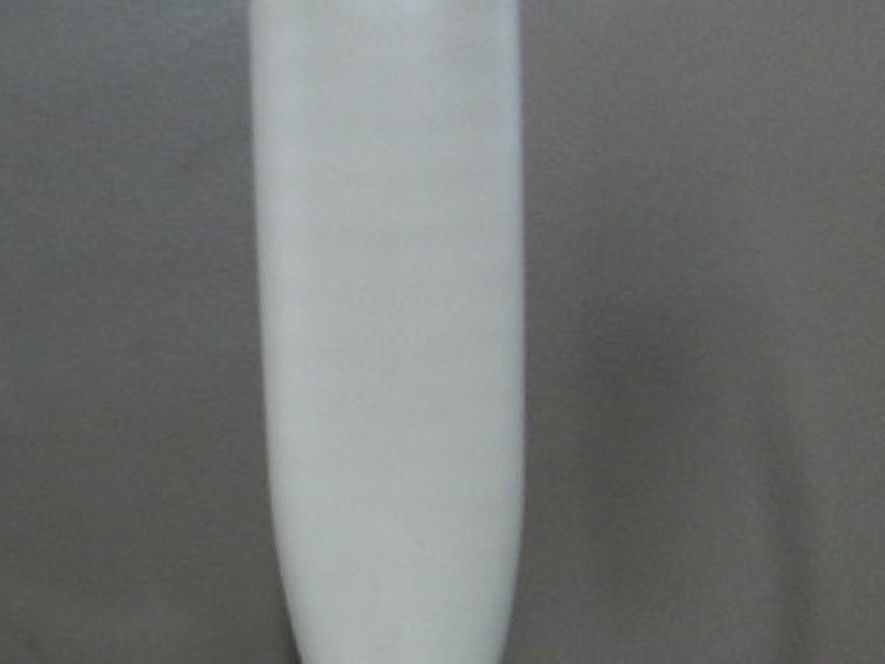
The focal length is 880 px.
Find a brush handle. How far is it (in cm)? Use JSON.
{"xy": [385, 60], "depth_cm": 11.1}
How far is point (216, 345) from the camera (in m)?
0.23
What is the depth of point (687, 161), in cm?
23.3
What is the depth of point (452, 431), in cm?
11.3
